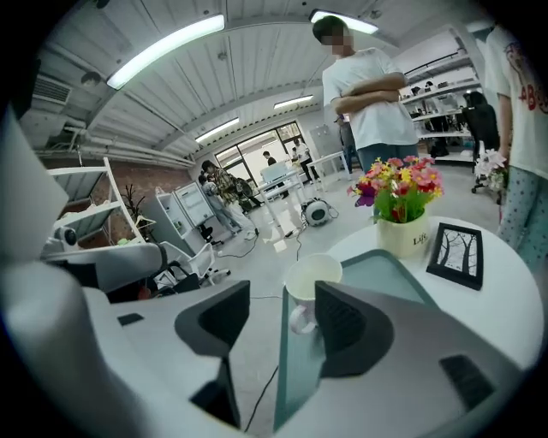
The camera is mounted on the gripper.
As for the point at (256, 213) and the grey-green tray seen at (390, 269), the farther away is the point at (256, 213).
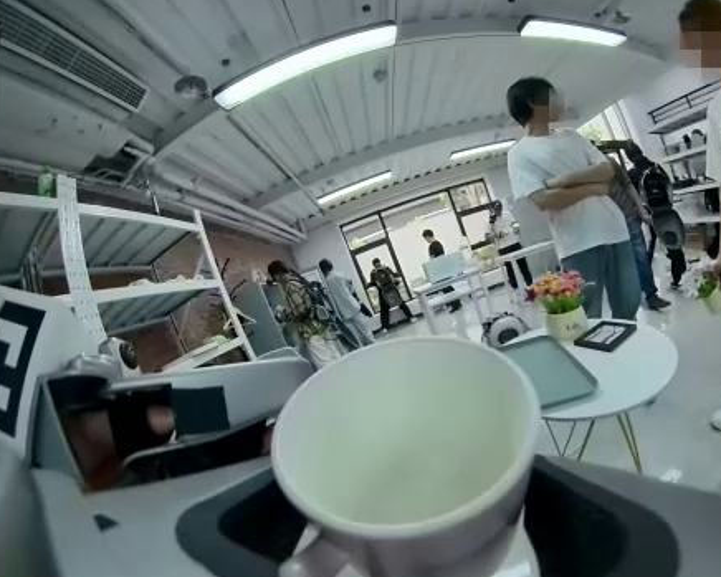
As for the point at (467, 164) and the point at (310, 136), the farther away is the point at (467, 164).
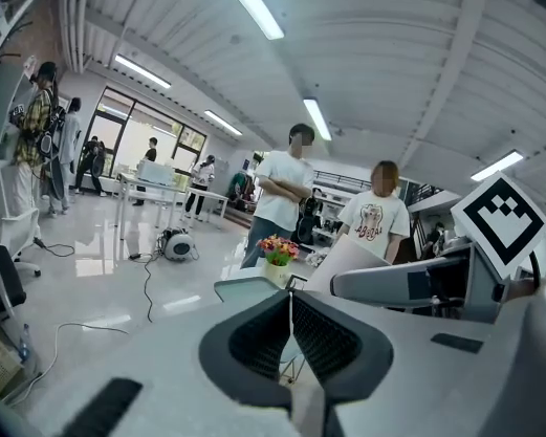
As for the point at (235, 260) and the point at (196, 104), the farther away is the point at (196, 104).
